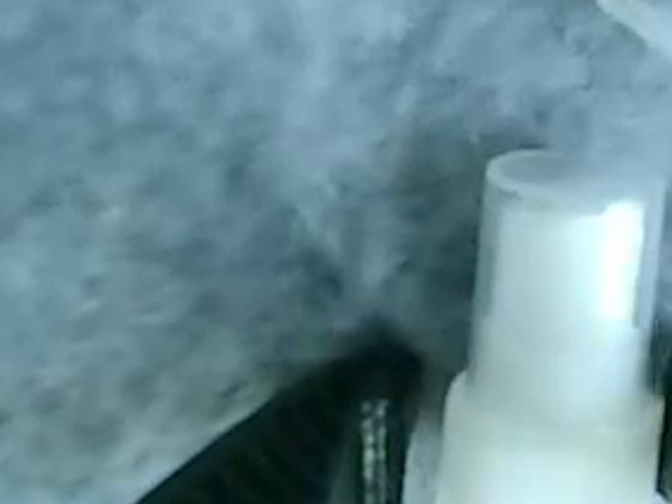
**How far back from the lens is the surface at <602, 493> in inches?**
The z-distance from the camera to the surface at <602, 493> is 3.8 in.

**What's the depth to the surface at <609, 207> in inches?**
The surface at <609, 207> sits 3.5 in from the camera.

**The surface at <609, 207> to the surface at <289, 443>, how far in inches?**
The actual distance between the surface at <609, 207> and the surface at <289, 443> is close to 1.5 in.

**Taking depth into account, what's the distance between the surface at <571, 263> and the surface at <602, 493> in inches?**
As the crow flies, the surface at <571, 263> to the surface at <602, 493> is 0.8 in.

**Give me the direct distance from the surface at <29, 242> to the surface at <81, 320>. (Unit: inches)**
The surface at <29, 242> and the surface at <81, 320> are 0.4 in apart.

